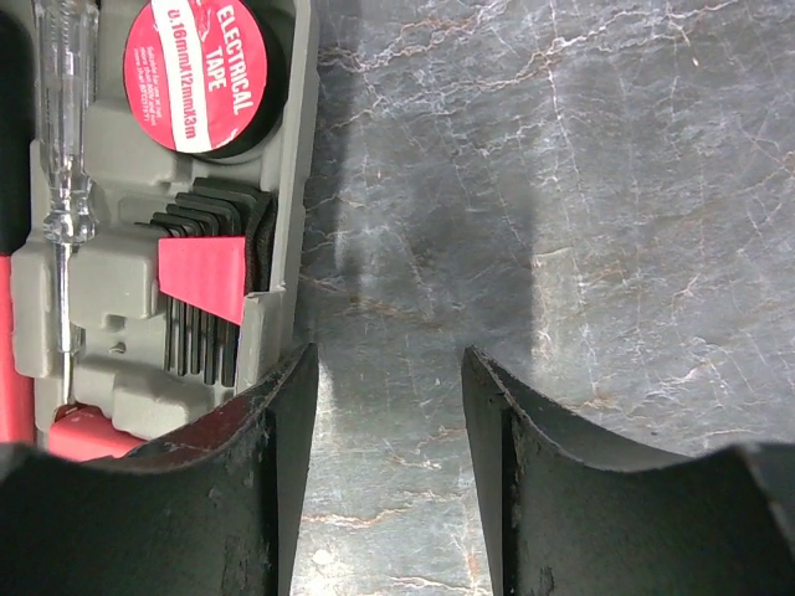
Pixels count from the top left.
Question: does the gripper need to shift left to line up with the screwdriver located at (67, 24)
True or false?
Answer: True.

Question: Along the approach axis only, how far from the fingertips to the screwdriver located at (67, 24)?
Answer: ~66 millimetres.

